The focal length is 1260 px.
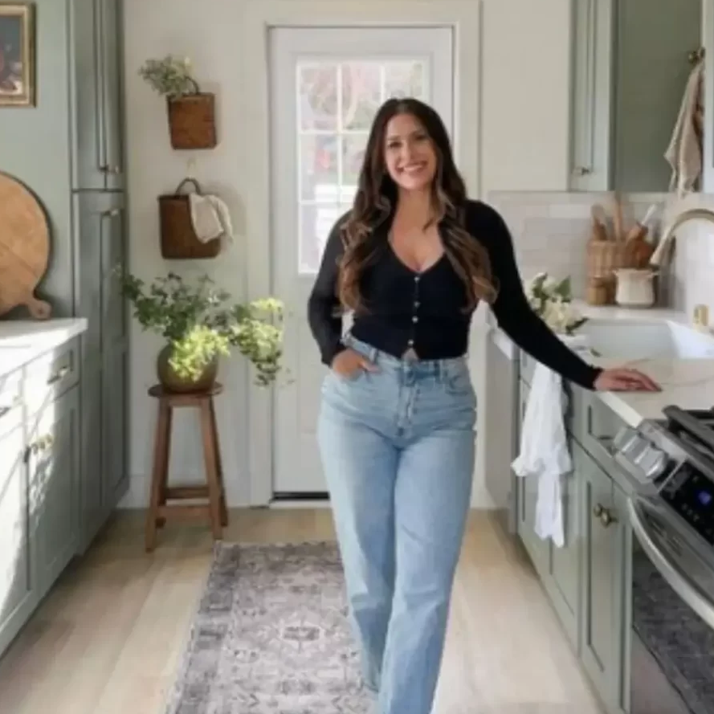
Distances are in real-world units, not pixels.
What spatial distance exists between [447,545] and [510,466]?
1.71 metres

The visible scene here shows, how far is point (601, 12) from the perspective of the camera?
425 centimetres

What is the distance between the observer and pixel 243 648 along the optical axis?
3.54 m

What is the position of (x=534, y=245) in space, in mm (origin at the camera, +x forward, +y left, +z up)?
(4882, -690, 434)

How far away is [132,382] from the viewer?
4.91 meters

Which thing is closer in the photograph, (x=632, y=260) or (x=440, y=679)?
(x=440, y=679)

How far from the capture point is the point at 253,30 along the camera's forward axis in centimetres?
476

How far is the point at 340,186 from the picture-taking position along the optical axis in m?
4.92

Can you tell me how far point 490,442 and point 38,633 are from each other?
1968mm

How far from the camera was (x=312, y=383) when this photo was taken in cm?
501

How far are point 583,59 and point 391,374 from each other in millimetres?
2388

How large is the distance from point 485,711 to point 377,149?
143 centimetres

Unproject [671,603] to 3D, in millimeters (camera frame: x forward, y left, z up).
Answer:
(1970, -490, -384)

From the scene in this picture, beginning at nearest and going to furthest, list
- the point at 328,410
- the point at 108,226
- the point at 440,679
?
the point at 328,410, the point at 440,679, the point at 108,226

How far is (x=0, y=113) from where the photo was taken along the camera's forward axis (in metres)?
3.90

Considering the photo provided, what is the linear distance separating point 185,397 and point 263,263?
683mm

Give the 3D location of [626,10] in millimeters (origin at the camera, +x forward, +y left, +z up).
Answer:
(4053, -870, 1122)

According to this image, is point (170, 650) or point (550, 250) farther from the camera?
point (550, 250)

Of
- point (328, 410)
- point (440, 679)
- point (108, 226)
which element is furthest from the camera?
point (108, 226)

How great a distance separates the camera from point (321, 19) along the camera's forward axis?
4.77 m

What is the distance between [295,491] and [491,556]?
1003 mm

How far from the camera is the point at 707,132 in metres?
2.93

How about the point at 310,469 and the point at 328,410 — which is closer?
the point at 328,410
